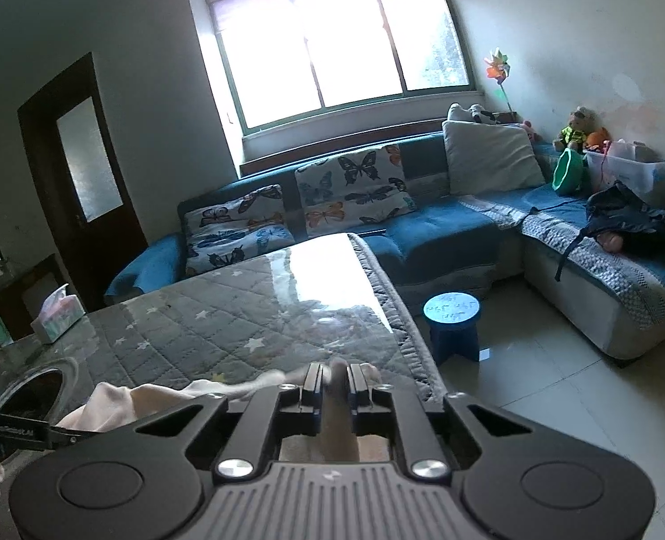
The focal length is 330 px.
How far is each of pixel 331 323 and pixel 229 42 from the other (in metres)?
2.881

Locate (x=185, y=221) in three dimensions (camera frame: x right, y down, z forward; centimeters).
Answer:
(-88.3, -30.4, 184.6)

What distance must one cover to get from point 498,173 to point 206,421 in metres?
2.018

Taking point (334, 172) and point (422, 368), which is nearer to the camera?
point (422, 368)

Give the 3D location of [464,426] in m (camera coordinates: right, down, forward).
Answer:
(0.032, 0.037, 0.067)

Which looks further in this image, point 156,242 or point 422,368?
point 156,242

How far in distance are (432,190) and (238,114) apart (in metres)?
1.708

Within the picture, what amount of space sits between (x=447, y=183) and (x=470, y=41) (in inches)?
62.20

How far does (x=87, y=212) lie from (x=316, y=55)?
7.679 ft

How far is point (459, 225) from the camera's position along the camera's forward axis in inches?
54.69

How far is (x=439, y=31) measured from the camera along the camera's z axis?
2.263 metres

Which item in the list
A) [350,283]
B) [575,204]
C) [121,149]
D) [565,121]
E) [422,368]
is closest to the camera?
[422,368]

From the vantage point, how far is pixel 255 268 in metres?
0.549

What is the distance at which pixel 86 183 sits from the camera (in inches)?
85.54

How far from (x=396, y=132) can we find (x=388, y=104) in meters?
0.431

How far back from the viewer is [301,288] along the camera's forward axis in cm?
43.7

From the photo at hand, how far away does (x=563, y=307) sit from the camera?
3.560 feet

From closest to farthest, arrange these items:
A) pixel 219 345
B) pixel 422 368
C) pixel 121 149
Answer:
pixel 422 368 < pixel 219 345 < pixel 121 149

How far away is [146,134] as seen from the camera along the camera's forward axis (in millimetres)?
1791

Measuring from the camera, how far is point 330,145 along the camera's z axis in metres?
2.235

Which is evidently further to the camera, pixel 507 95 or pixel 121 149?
pixel 507 95

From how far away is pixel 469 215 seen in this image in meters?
1.479

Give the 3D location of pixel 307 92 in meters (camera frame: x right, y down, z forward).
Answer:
(-0.208, -1.489, 2.471)
